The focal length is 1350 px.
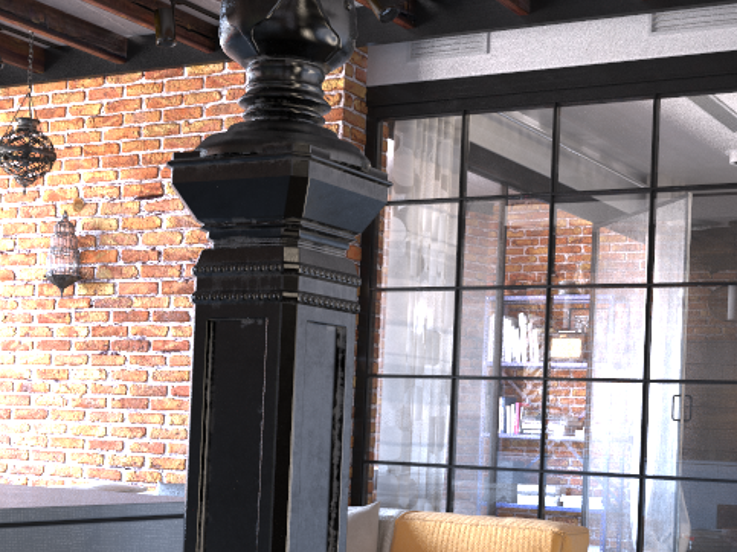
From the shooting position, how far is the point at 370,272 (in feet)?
19.5

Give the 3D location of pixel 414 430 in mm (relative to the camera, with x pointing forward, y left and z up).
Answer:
(5729, -194, -658)

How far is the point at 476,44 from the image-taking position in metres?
5.76

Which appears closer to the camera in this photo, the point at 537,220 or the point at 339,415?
the point at 339,415

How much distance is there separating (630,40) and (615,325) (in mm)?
1125

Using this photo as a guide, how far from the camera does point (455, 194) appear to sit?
227 inches

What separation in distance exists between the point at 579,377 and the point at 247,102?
3876 mm

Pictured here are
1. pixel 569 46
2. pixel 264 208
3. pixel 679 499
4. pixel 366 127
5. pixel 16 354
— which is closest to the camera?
pixel 264 208

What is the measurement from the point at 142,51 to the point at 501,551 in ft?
9.84

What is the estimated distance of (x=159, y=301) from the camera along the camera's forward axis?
628cm

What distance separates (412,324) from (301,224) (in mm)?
4236

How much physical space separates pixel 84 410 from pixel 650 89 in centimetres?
301

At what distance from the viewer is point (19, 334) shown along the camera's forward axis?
22.1 ft

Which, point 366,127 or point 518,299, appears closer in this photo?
point 518,299

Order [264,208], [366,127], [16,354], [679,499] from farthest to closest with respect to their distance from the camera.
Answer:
1. [16,354]
2. [366,127]
3. [679,499]
4. [264,208]

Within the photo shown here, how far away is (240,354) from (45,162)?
5082 millimetres

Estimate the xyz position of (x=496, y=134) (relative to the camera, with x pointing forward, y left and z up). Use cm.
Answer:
(570, -54, 58)

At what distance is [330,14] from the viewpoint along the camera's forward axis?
1.63 metres

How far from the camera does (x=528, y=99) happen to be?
5619 mm

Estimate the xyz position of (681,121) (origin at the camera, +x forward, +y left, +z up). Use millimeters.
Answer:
(5269, -1216, 601)

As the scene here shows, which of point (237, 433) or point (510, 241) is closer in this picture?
point (237, 433)

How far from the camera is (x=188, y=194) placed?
5.35 feet

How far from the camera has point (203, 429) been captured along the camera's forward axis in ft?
5.26
